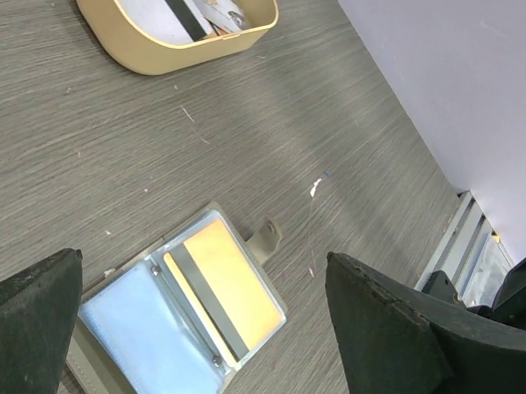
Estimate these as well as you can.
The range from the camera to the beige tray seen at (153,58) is 0.310 m.
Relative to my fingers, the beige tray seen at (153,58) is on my left.
